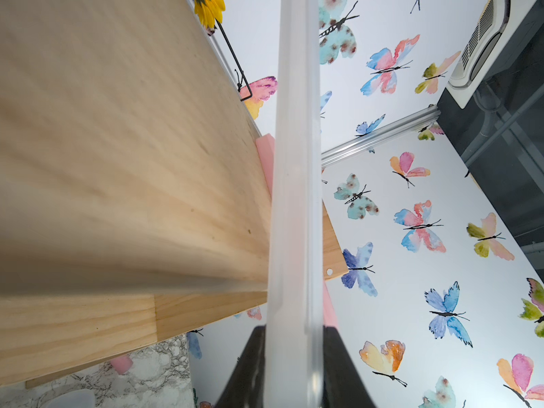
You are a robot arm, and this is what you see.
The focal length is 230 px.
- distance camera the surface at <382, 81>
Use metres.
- About 0.565 m.
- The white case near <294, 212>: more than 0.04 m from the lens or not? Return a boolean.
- true
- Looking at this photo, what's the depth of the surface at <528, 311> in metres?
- It's roughly 0.504 m from the lens.
